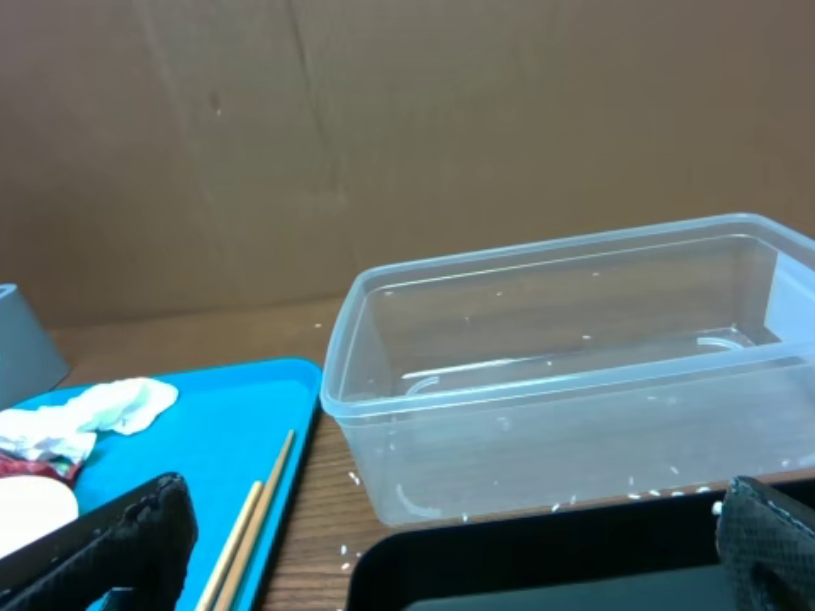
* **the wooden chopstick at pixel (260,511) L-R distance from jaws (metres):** left 0.122
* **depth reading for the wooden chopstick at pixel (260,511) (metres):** 0.344
